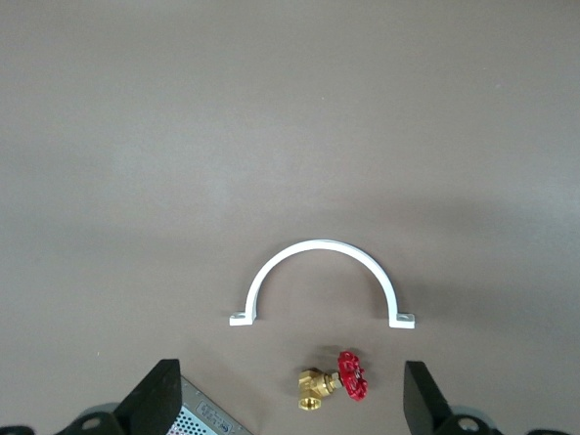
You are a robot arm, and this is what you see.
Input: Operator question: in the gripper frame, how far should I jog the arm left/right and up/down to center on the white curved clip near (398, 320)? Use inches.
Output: right: 3.8in and down: 1.7in
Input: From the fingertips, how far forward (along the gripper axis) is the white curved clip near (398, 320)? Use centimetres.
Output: 23.0cm
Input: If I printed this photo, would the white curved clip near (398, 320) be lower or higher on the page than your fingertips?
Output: higher
